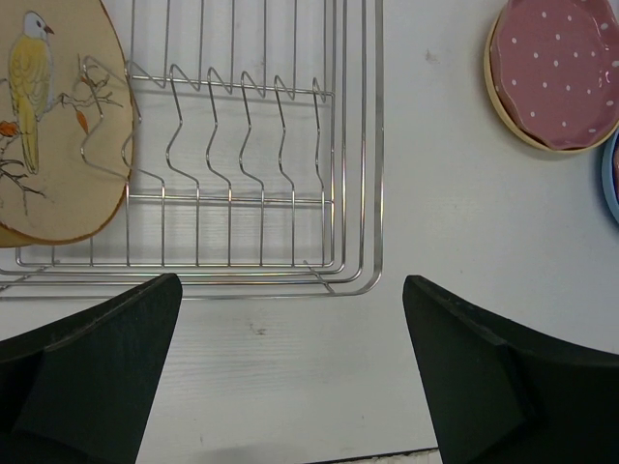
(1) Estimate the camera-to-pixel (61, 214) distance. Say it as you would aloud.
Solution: twenty-six centimetres
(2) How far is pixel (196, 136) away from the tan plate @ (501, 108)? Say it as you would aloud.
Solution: thirty-three centimetres
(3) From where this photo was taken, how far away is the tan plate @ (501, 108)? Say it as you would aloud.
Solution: forty-one centimetres
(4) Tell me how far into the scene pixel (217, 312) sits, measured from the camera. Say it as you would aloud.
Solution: thirty-seven centimetres
